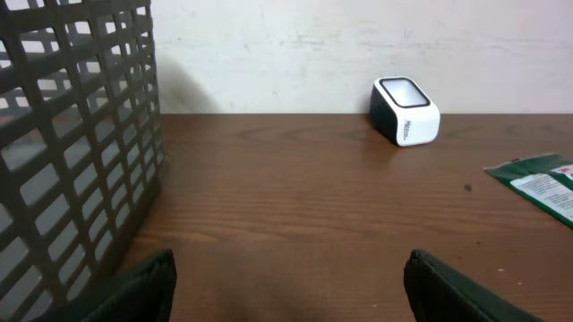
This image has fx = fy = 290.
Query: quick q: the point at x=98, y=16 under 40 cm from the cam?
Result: yes
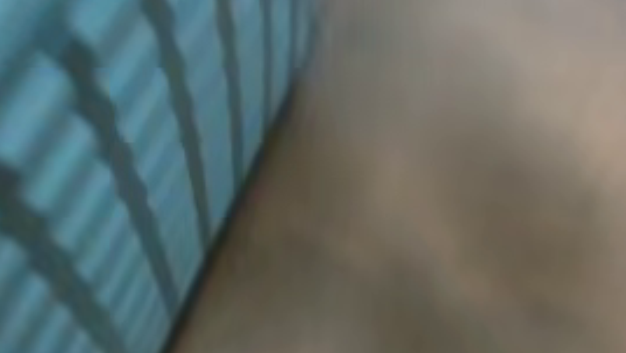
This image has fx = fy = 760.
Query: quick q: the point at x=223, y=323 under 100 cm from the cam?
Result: yes
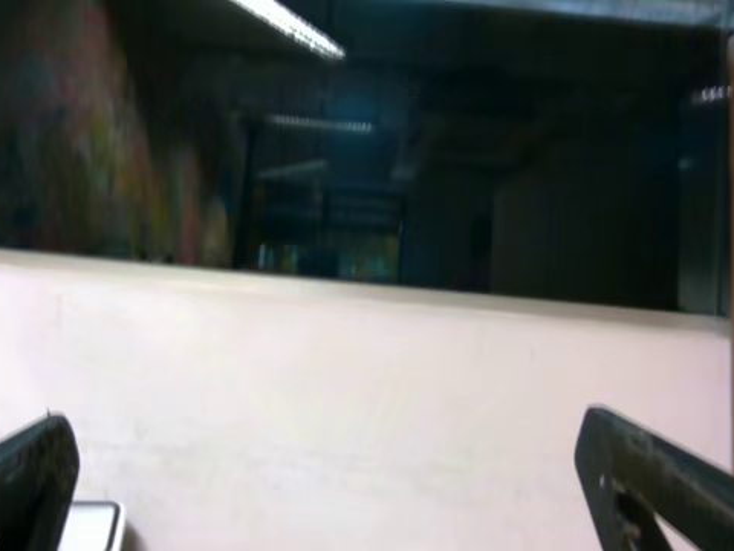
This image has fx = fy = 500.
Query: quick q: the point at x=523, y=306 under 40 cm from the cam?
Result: no
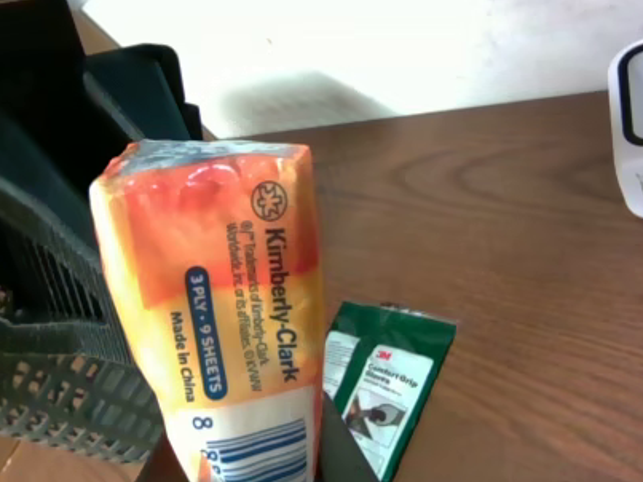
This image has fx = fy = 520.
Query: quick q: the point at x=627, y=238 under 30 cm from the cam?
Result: no
